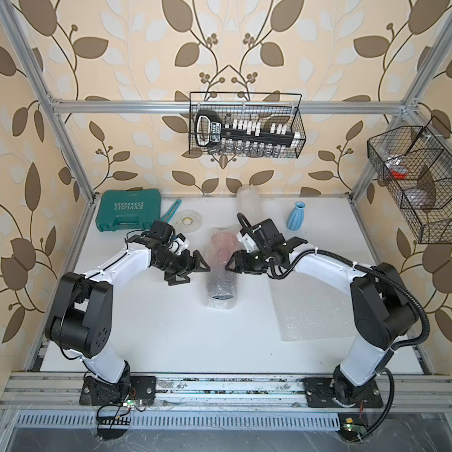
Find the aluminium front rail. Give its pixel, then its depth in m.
(18, 390), 0.771 m
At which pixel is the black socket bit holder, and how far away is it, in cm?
(211, 129), 85.7 cm
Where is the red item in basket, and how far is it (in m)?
(399, 176), 0.830 m
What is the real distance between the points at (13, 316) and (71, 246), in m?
0.38
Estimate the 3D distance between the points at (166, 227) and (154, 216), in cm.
34.9
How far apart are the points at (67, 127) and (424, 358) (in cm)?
141.9
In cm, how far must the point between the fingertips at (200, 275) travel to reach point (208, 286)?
4.5
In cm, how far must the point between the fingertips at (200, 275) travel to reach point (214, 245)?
13.3
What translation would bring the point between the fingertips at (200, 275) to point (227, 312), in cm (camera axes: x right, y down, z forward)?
8.7, 12.7, 2.8
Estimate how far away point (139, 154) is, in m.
1.10
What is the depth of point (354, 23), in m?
0.76
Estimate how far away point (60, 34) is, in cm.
79.0
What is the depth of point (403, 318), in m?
0.48
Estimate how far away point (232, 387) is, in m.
0.77
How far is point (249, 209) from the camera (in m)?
1.08
